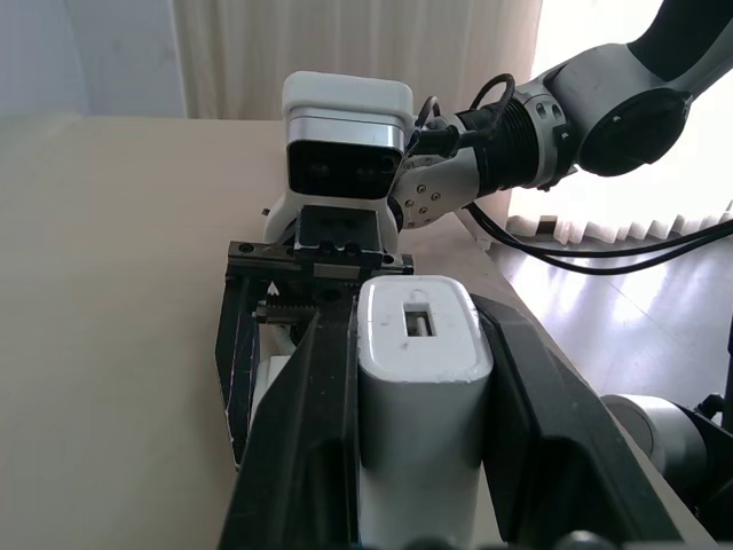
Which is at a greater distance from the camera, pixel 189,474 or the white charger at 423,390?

It's pixel 189,474.

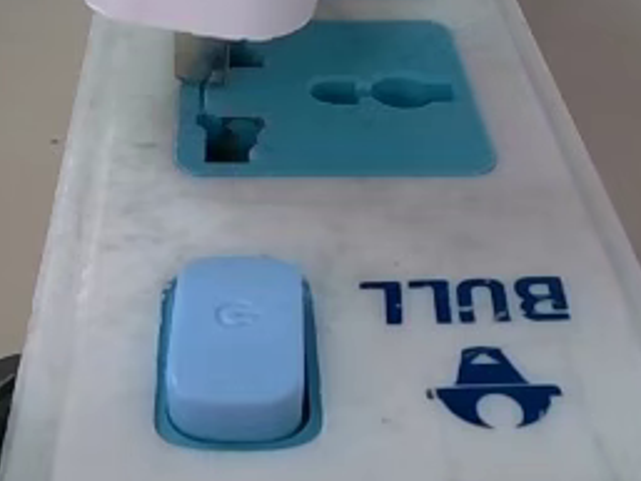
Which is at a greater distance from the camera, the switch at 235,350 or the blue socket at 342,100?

It's the blue socket.

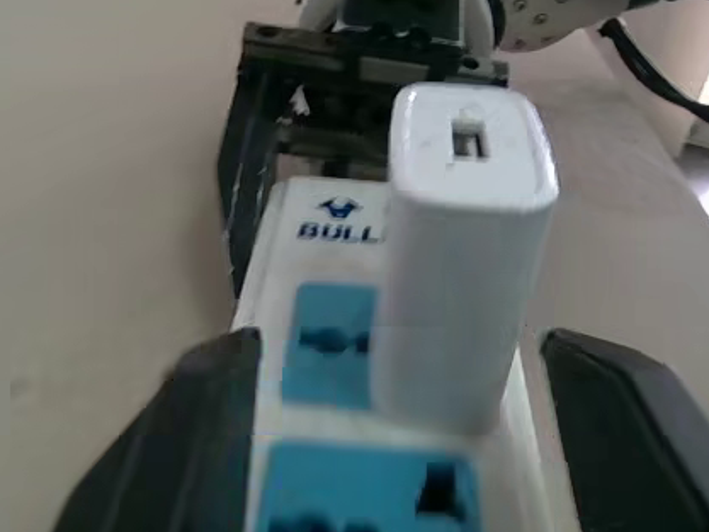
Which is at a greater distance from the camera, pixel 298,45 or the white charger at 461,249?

It's pixel 298,45.

